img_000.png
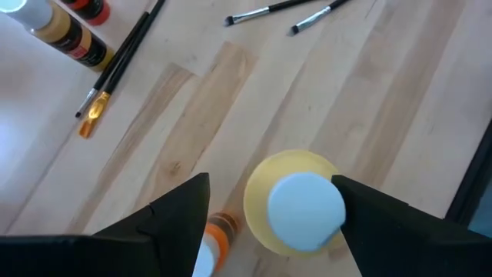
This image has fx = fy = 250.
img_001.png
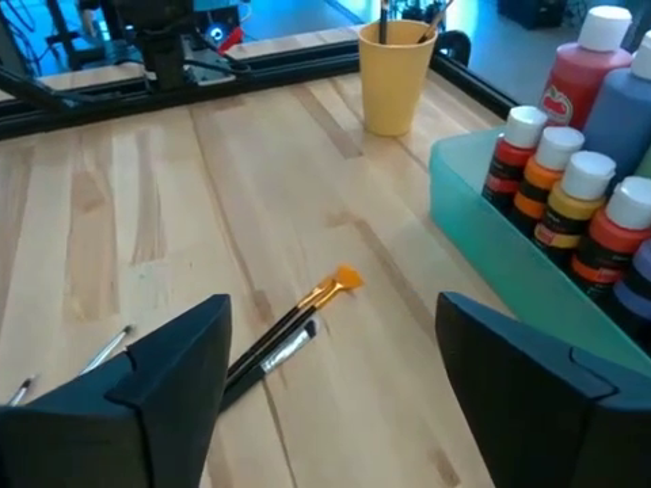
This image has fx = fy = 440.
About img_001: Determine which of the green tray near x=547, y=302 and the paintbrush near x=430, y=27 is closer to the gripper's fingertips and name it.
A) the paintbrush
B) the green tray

B

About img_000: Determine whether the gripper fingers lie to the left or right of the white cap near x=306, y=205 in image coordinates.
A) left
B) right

A

